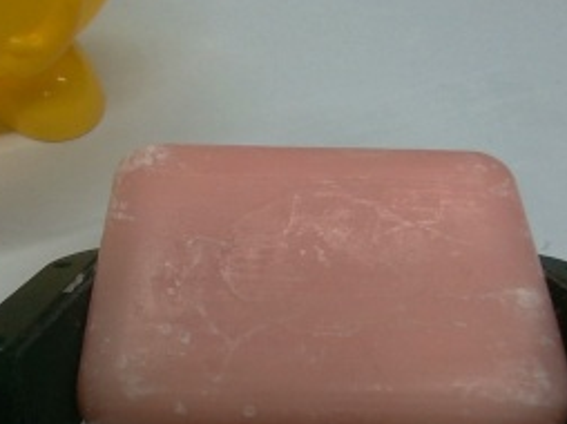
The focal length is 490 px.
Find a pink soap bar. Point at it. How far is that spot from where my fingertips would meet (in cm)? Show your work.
Where the fingertips would meet: at (302, 280), depth ≈ 11.4 cm
Pink soap bar: at (322, 309), depth ≈ 7.3 cm
Ahead = object depth − fingertip depth = 7.3 − 11.4 = -4.1 cm
Right of the fingertips ≈ 0.0 cm
Down from the fingertips ≈ 0.2 cm
Distance = √(ahead² + right² + down²) = √((-4.1)² + 0.0² + 0.2²) = 4.1 cm
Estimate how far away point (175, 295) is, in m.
0.073
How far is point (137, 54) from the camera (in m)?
0.163
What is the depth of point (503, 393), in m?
0.068
